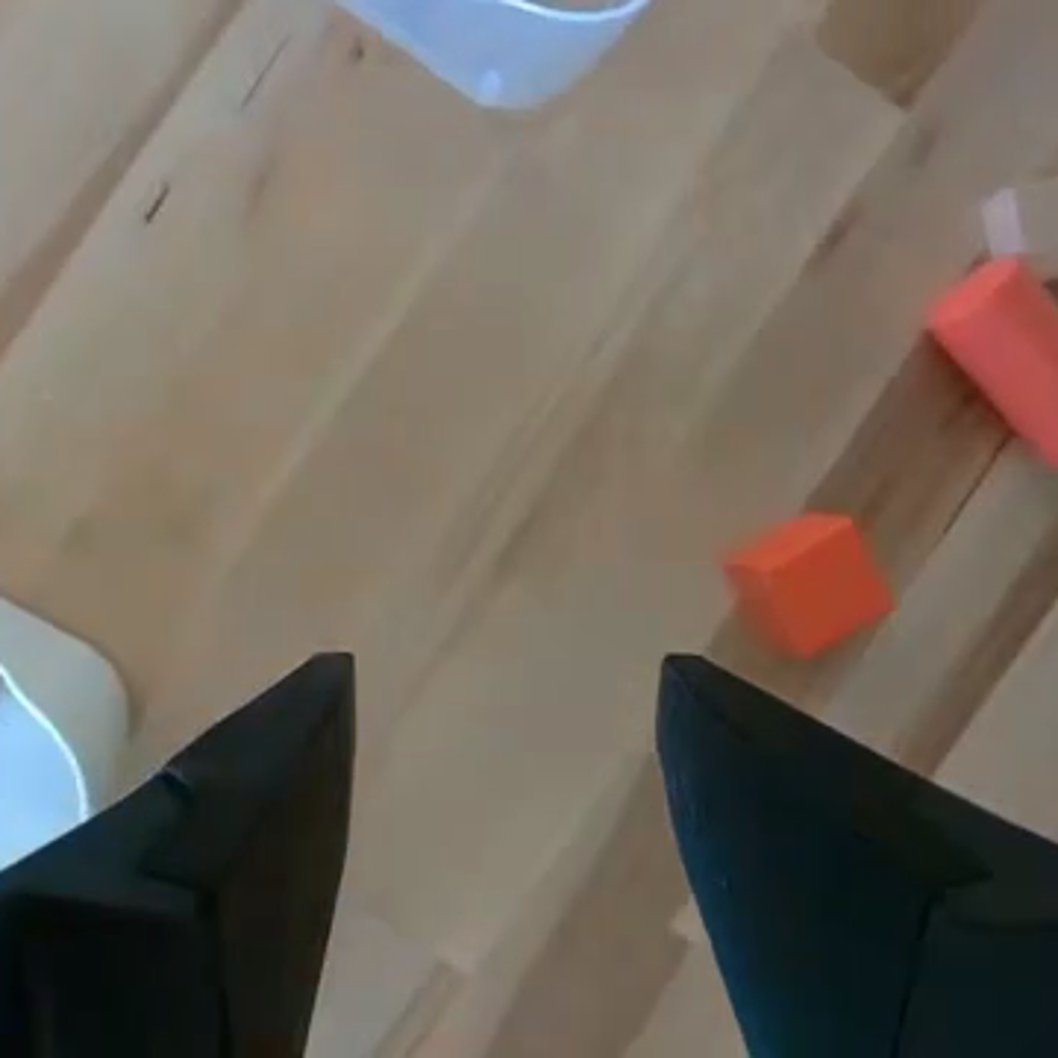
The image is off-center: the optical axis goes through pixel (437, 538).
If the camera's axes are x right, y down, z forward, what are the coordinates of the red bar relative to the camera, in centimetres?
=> 17.2, -5.1, 27.2
